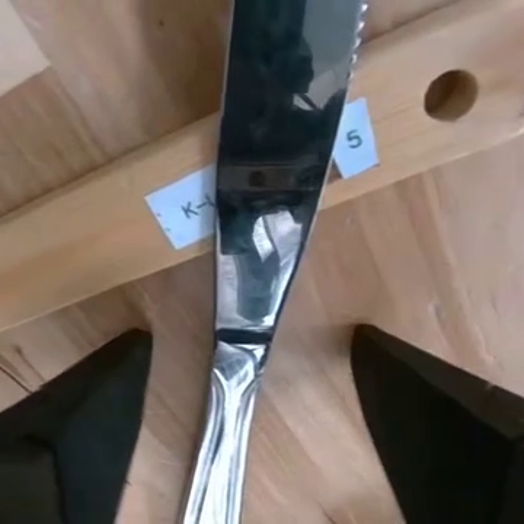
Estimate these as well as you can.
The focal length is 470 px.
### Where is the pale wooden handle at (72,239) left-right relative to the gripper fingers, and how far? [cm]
3.6 centimetres left

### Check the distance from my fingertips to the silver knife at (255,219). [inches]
1.5 inches

